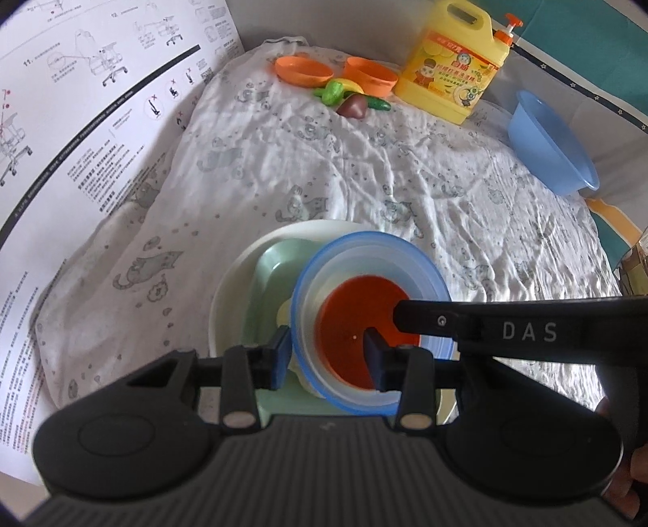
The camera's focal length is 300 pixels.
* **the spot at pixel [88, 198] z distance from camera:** 20.8 cm
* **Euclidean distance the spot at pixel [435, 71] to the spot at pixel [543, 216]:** 31.4 cm
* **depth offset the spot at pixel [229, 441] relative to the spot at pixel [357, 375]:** -9.6 cm
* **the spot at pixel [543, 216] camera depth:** 42.9 cm
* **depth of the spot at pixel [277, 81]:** 38.7 cm
